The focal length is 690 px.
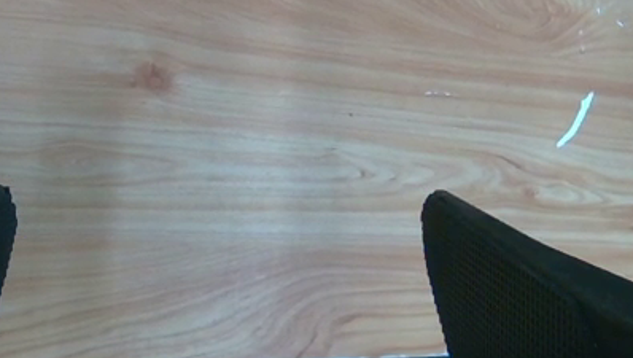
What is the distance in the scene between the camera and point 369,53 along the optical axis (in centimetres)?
30.6

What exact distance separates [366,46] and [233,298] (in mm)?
123

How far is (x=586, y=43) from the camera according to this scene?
353mm

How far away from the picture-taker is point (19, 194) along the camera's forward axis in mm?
249

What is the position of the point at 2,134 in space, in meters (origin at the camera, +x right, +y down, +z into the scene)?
(-0.119, -0.016, 0.246)

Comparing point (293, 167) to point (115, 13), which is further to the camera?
point (293, 167)

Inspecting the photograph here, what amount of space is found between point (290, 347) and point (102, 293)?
0.271 feet

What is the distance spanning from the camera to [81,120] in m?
0.257

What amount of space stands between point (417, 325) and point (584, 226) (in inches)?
3.95

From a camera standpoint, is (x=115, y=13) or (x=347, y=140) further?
(x=347, y=140)

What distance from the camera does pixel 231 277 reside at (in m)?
0.284

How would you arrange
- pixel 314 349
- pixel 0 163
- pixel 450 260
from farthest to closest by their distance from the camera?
pixel 314 349 > pixel 0 163 > pixel 450 260

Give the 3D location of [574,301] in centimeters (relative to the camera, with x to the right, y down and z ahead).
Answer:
(3.2, 1.5, 9.4)

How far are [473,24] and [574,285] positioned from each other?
246 mm

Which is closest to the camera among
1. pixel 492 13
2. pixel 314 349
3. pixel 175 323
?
pixel 175 323

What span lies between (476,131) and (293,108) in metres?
0.091

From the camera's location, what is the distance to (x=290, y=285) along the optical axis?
29.5 cm

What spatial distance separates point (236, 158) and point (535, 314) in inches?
7.61

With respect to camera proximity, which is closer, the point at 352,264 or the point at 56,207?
the point at 56,207

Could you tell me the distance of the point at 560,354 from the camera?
3.80 inches

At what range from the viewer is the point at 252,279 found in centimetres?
28.8

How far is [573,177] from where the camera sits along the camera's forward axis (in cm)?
35.2

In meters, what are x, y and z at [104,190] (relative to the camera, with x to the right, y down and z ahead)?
(-0.083, 0.004, 0.262)
